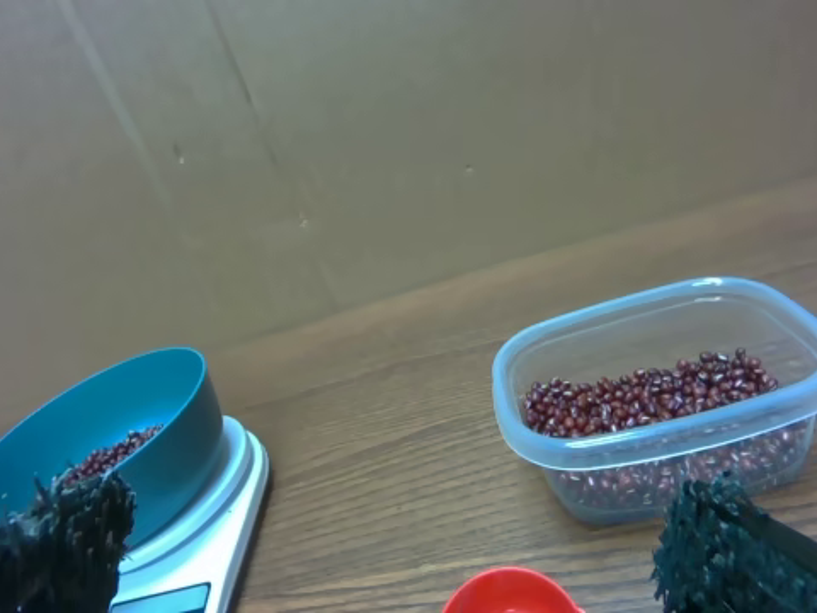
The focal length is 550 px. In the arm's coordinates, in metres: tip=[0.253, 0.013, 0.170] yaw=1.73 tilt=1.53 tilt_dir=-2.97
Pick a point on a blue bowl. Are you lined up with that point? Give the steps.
Blue bowl: at (154, 390)
Spot straight below the gripper: below the picture
Offset right in the picture: about -0.253 m
Offset up in the picture: about 0.294 m
Picture right, in the arm's axes = (cos(yaw), sin(yaw)) = (cos(1.73), sin(1.73)) = (-0.159, 0.987)
Picture up, in the arm's axes = (-sin(yaw), cos(yaw)) = (-0.987, -0.159)
Move = offset right * picture right + offset up * picture up = -0.253 * (-0.159, 0.987) + 0.294 * (-0.987, -0.159) = (-0.250, -0.296) m
New position = tip + move = (0.253, 0.013) + (-0.250, -0.296) = (0.003, -0.283) m
Distance to move = sqrt((-0.250)^2 + (-0.296)^2) = 0.387 m
Lined up (within 0.02 m)? 0.387 >= 0.02, so no
